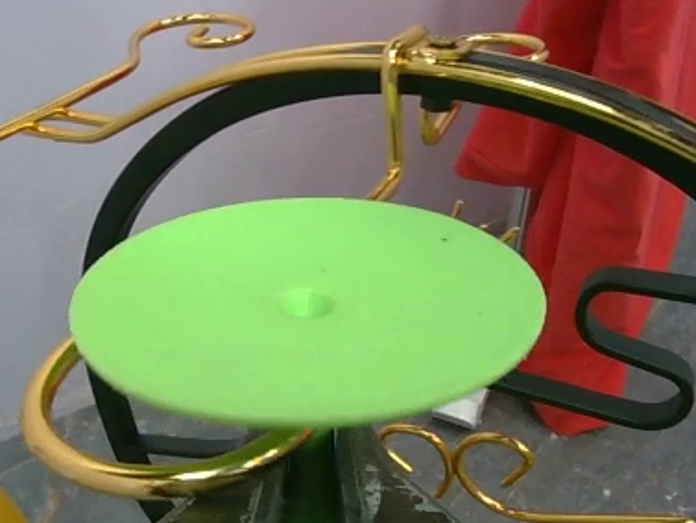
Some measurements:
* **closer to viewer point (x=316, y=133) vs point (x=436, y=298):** point (x=436, y=298)
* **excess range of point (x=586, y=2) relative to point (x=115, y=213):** 13.0 centimeters
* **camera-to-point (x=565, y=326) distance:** 45.4 centimeters
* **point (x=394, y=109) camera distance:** 18.2 centimeters
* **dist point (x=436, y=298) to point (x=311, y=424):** 3.6 centimeters
